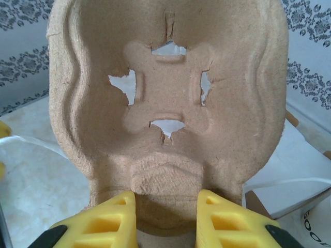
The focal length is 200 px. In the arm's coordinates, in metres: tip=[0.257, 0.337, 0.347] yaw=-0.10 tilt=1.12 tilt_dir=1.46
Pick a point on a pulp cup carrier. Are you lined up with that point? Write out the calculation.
Pulp cup carrier: at (165, 77)
Where the gripper would land if it went straight down: (167, 202)
Error right in the picture ≈ 0.000 m
Error up in the picture ≈ 0.074 m
Picture right, in the arm's axes = (cos(yaw), sin(yaw)) = (cos(-0.10), sin(-0.10)) = (0.995, -0.100)
Picture up, in the arm's axes = (-sin(yaw), cos(yaw)) = (0.100, 0.995)
Move = error right * picture right + error up * picture up = 0.000 * (0.995, -0.100) + 0.074 * (0.100, 0.995) = (0.007, 0.074) m
New position = tip + move = (0.257, 0.337) + (0.007, 0.074) = (0.264, 0.411) m
Length of the move = sqrt(0.007^2 + 0.074^2) = 0.074 m
Lined up (within 0.02 m)? 0.074 >= 0.02, so no
